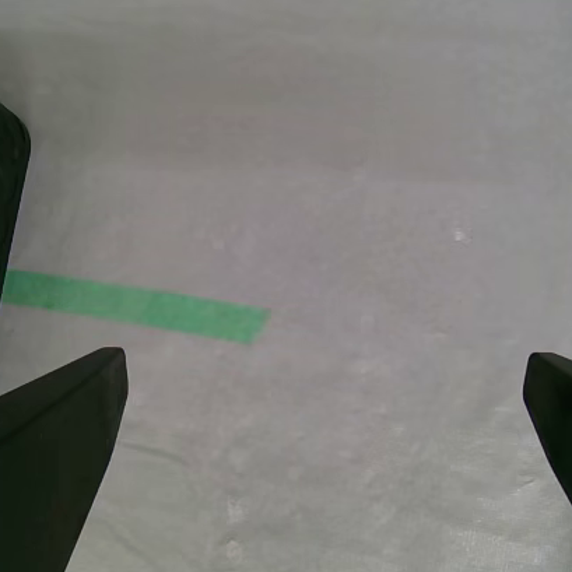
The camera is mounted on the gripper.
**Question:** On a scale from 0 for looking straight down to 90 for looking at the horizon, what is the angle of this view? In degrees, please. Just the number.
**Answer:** 7

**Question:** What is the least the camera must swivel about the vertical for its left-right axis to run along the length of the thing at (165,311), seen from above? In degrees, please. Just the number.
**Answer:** 9

